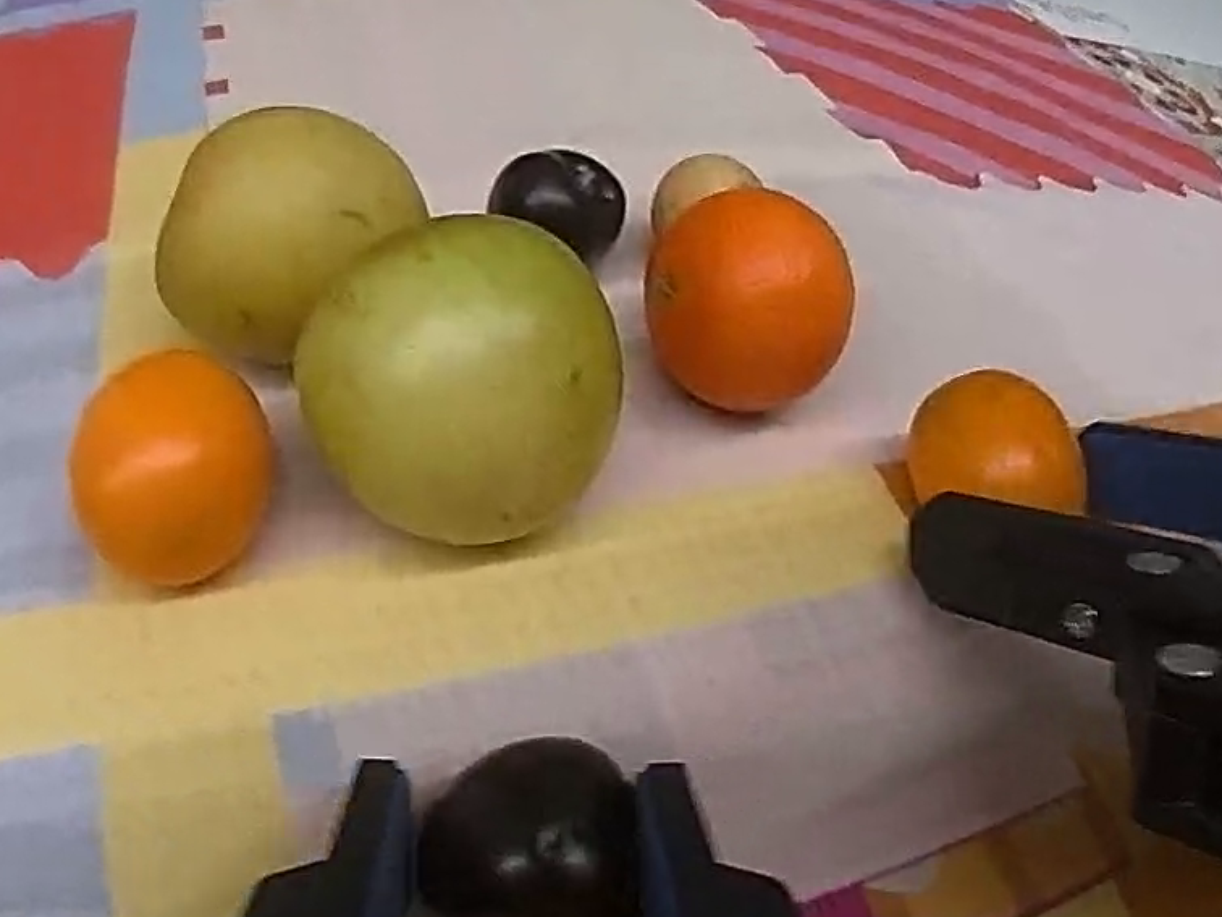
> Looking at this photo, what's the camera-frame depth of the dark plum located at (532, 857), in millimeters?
106 mm
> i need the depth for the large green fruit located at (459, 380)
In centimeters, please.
12.9 cm
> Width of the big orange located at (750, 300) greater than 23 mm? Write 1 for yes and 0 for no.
1
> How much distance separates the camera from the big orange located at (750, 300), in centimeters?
15.7 cm
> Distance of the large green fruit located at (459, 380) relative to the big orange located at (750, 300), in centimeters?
5.7 cm
